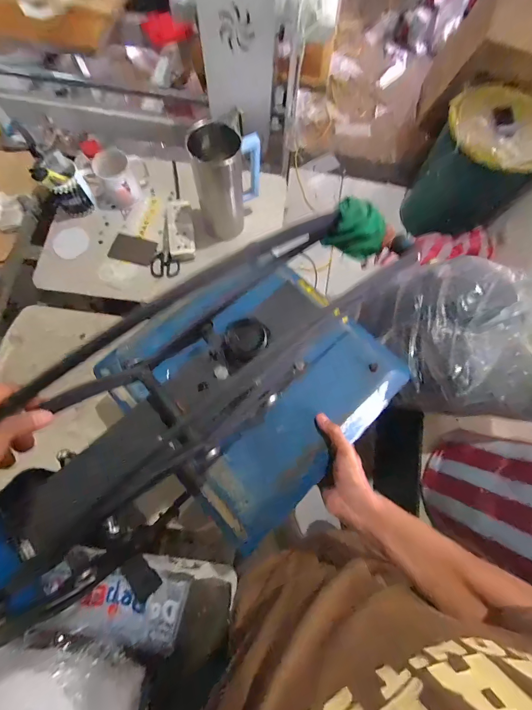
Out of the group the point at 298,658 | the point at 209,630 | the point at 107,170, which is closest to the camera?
the point at 298,658

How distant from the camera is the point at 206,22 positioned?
63.5cm

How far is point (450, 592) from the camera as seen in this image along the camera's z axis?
34.4cm

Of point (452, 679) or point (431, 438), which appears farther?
point (431, 438)

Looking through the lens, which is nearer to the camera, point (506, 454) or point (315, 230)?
point (315, 230)

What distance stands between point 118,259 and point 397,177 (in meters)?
1.73

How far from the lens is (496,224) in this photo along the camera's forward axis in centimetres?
139.7

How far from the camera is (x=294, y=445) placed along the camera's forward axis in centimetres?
45.9

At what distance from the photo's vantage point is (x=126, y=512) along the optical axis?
53.9 centimetres

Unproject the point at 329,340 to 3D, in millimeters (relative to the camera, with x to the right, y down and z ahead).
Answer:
(101, -22, 489)

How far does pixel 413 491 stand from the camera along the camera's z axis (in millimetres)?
998

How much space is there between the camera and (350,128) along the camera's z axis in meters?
1.92

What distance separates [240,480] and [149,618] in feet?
1.12

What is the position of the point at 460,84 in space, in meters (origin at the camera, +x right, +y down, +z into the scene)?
(0.823, -1.141, 1.302)

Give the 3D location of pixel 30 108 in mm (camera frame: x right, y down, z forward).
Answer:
(-730, -762, 955)

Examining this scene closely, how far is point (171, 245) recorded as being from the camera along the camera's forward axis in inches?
28.32

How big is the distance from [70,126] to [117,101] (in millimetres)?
297

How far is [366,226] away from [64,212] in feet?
2.34

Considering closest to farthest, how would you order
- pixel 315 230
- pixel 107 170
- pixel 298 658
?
pixel 298 658 < pixel 315 230 < pixel 107 170

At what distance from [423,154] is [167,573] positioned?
2.06 meters

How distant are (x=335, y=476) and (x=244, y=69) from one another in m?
0.87

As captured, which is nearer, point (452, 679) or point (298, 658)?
point (452, 679)

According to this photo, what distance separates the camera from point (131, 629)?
53.3 cm
